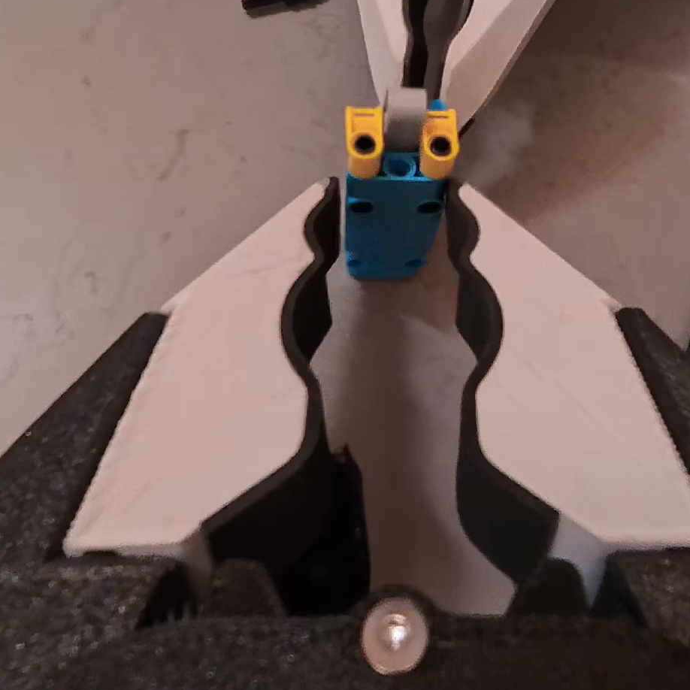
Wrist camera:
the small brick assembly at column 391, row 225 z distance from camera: 14.8 cm
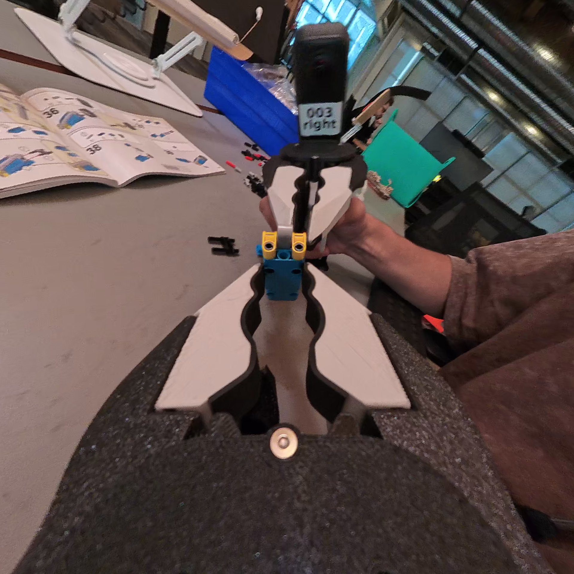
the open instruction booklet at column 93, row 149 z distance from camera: 23.6 cm
